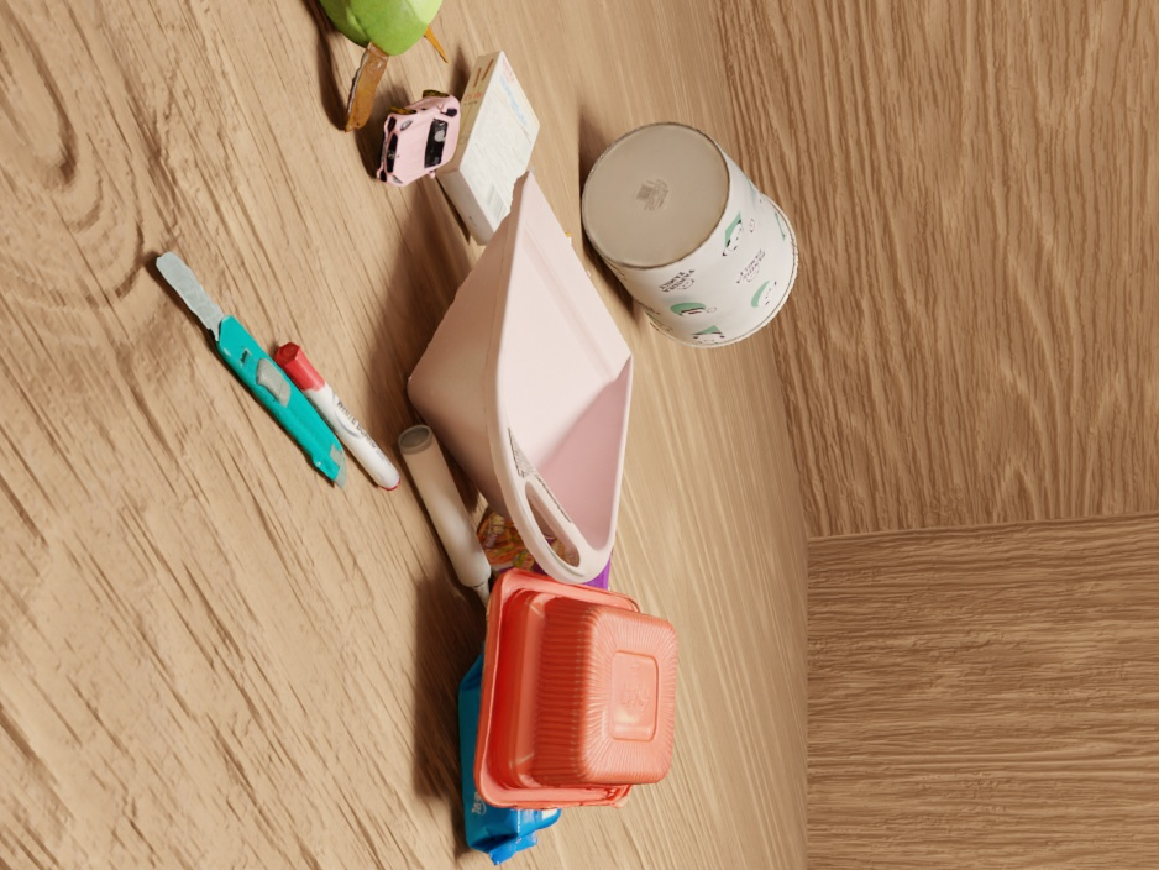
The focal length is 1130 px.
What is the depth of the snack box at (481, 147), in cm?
97.6
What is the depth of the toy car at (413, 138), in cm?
82.8
